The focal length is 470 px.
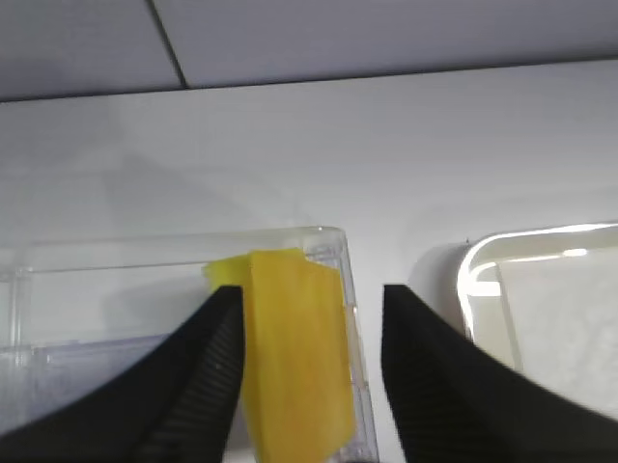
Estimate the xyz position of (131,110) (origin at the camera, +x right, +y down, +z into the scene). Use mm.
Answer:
(-107, -60, 286)

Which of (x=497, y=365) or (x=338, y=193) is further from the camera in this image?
(x=338, y=193)

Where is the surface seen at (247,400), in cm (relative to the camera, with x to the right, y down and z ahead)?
(-2.2, 6.9, 17.1)

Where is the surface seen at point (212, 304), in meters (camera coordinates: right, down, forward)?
(-0.022, 0.021, 0.105)

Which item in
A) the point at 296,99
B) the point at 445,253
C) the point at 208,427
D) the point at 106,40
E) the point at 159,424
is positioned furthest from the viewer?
the point at 296,99

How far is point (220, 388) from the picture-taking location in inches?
3.74

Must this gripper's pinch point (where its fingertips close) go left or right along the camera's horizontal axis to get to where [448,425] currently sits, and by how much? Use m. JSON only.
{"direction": "right", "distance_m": 0.019}

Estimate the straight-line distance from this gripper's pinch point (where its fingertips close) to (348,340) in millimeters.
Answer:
140

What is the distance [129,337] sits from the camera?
0.253 m

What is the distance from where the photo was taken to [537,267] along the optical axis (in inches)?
10.66

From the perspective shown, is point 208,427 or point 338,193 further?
point 338,193

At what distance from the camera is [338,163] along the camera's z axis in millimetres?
284

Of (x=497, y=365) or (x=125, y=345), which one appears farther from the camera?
(x=125, y=345)

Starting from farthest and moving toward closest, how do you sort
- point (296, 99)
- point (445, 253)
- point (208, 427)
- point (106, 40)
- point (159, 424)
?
point (296, 99), point (445, 253), point (106, 40), point (208, 427), point (159, 424)

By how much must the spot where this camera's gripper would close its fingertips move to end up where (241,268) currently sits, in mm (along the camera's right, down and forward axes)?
(-28, -5, 64)

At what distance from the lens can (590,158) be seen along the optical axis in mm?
291

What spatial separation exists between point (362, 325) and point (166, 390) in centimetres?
19.8

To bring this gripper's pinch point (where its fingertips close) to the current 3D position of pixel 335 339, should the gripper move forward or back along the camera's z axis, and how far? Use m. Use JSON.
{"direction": "forward", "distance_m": 0.106}

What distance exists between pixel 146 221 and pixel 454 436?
9.16 inches

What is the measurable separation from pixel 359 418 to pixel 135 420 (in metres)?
0.207

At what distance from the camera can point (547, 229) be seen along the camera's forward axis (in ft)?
0.836

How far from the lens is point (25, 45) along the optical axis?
0.242 meters

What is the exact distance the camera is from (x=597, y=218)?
28.1 cm

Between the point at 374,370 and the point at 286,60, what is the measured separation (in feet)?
0.596

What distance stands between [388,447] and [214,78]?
0.227 meters

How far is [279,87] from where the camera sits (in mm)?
294

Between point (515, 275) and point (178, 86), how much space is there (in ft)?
0.746
